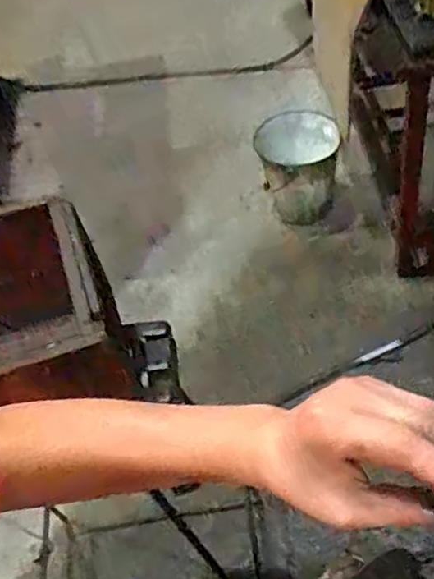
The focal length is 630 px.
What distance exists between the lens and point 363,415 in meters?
0.264

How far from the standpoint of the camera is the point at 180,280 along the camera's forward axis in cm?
198.0

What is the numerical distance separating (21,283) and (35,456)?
0.488 metres

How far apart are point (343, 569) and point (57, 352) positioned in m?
0.608

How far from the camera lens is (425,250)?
66.65 inches

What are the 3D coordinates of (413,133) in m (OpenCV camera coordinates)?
(0.533, -0.411, 1.717)

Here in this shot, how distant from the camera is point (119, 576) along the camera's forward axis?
1364mm

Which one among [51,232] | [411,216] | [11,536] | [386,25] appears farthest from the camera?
[411,216]

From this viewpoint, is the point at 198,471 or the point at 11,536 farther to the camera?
the point at 11,536

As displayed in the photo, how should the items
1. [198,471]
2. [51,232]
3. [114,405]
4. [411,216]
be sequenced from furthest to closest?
[411,216], [51,232], [114,405], [198,471]

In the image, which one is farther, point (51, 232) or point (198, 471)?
point (51, 232)

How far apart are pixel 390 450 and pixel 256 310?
5.479ft

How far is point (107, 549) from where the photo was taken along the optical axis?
4.513 feet

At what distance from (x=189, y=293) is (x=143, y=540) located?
31.62 inches

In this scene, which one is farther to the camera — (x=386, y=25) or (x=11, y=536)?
(x=386, y=25)

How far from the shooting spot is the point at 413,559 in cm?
98.3

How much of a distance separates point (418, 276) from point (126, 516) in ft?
3.256

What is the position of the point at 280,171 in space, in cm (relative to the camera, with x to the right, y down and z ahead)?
(19.3, -33.1, 190.5)

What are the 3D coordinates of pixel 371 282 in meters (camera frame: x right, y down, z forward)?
(0.450, -0.016, 1.811)

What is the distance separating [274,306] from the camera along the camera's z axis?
6.242ft

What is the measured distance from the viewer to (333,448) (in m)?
0.266

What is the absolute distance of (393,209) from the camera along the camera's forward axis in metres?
1.752

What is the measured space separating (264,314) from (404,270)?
0.437 meters
